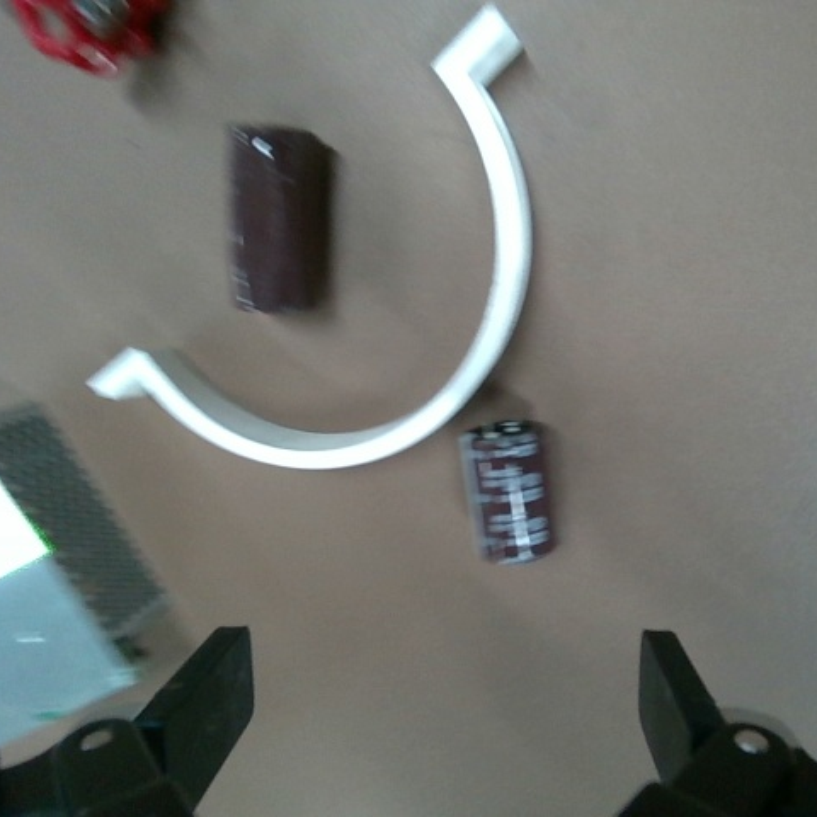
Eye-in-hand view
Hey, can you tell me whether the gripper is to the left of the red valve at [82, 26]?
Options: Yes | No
No

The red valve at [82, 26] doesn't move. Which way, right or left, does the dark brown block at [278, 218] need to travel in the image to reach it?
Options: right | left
left

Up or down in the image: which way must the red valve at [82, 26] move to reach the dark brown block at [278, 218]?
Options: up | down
down

